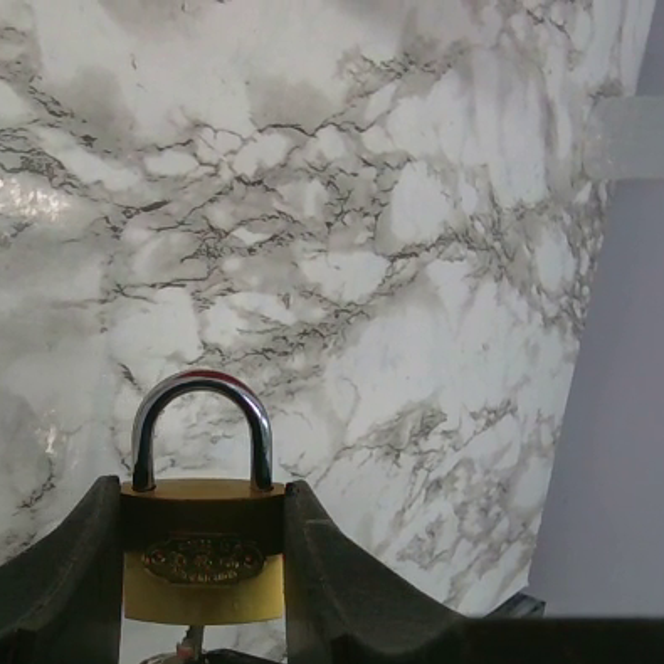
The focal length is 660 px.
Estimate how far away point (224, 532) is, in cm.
14.2
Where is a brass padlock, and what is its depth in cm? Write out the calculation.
Location: (204, 562)
Opposite edges: (201, 370), (201, 624)
Size in the image = 624 - 370 = 254 px
True size ~ 5.7 cm
Distance = focal length * true size / size in the image = 660 * 5.7 / 254 = 14.8 cm
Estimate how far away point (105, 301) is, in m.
0.219
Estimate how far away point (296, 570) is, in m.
0.103
